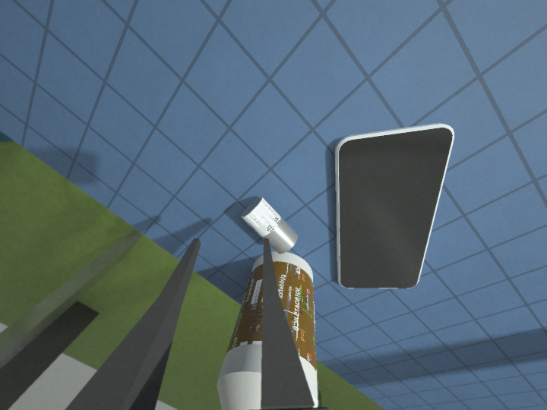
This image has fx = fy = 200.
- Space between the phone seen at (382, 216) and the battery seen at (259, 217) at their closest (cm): 4
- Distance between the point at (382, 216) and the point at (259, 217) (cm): 10
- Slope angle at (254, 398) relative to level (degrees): 54
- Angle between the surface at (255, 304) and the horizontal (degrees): 90
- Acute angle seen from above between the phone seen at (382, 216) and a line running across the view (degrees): 80
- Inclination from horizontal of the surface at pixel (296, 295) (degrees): 90
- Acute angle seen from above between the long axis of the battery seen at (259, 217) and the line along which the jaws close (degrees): 47
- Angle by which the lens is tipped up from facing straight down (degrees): 30
